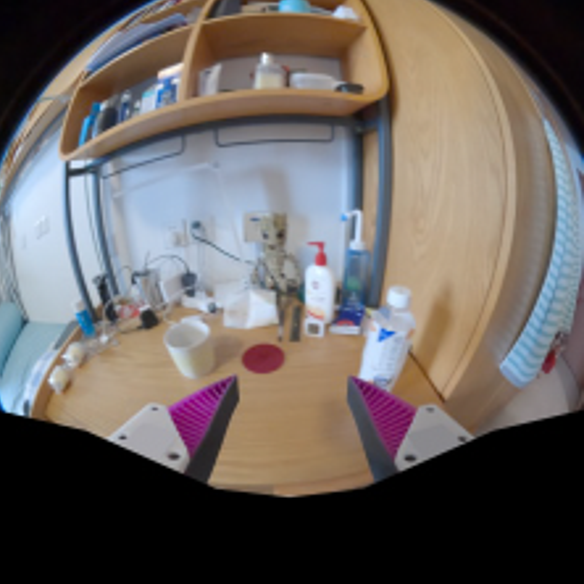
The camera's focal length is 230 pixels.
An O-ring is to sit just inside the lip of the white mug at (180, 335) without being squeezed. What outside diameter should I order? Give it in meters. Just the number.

0.085

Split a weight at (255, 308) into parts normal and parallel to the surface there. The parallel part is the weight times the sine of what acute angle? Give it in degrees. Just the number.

62

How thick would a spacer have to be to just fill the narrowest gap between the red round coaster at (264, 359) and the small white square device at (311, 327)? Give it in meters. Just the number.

0.079

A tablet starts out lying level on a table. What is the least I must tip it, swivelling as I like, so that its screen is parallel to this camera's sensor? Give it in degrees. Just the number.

62

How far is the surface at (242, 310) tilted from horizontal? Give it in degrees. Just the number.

64

